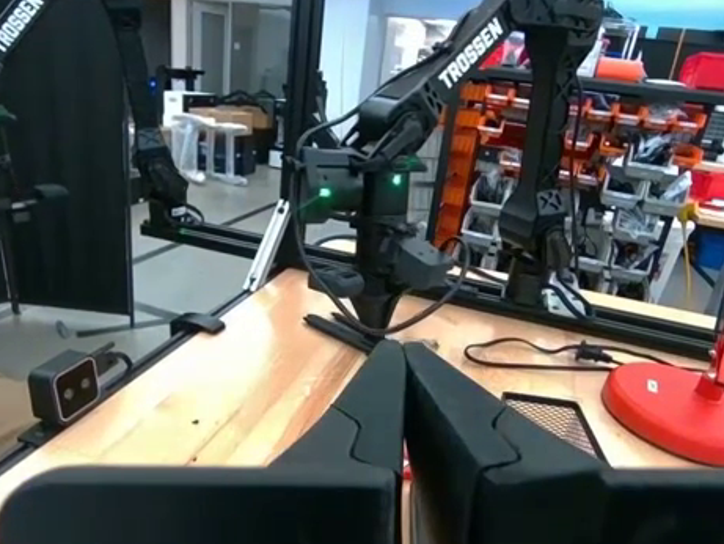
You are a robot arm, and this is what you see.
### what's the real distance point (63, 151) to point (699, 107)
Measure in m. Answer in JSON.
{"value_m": 2.43}

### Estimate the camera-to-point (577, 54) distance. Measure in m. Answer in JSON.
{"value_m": 0.58}

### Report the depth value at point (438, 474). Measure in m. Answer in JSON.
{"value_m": 0.08}

